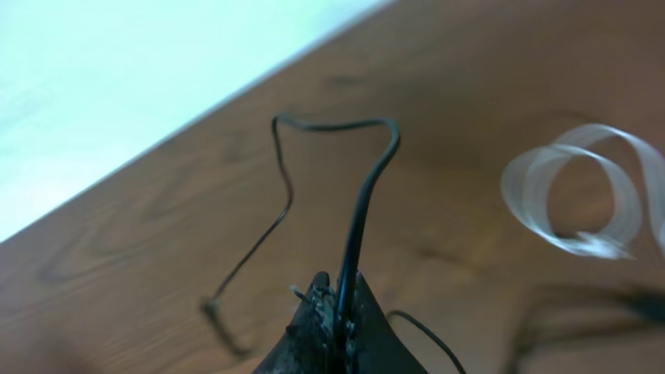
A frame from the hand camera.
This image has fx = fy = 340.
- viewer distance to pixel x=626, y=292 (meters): 0.263
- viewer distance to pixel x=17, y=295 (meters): 0.492
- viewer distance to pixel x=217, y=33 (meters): 0.389
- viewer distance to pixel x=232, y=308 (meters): 0.372
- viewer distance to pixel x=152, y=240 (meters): 0.441
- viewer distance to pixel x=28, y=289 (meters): 0.488
